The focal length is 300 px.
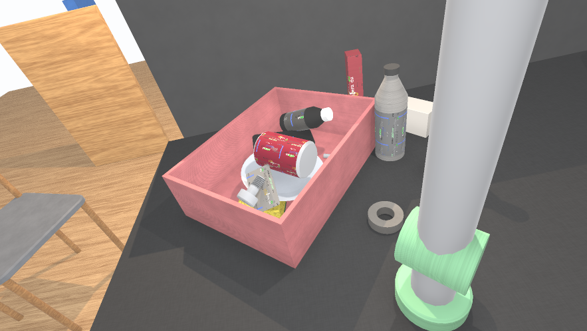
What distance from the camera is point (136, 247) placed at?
2.061 ft

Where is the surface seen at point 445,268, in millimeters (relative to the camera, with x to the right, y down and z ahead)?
(167, 113, 327)

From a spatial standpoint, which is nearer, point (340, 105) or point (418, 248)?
point (418, 248)

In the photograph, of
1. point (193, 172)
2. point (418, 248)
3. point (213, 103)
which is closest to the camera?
point (418, 248)

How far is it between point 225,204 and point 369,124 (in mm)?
363

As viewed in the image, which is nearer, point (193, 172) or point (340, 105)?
point (193, 172)

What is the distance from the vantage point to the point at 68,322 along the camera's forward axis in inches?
50.64

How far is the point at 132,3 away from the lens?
846 millimetres

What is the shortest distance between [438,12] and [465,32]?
91.4 cm

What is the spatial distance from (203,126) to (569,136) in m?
1.045

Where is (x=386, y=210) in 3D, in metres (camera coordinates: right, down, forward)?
(0.177, 0.085, 0.568)

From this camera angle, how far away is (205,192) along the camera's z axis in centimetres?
53.6

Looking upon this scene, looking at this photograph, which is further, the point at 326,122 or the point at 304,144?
the point at 326,122

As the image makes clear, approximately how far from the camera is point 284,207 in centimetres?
61.8

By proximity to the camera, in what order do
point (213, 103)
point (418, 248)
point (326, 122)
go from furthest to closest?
point (213, 103) > point (326, 122) > point (418, 248)

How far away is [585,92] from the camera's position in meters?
0.754

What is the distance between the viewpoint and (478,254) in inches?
12.35

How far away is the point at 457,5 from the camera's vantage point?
195 mm

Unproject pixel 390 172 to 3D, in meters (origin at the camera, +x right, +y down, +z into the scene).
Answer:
(0.215, 0.016, 0.660)

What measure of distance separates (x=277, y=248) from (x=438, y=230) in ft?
0.901

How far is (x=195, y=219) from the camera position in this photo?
2.157 feet

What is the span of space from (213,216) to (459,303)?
430 mm

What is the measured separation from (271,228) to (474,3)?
0.380m
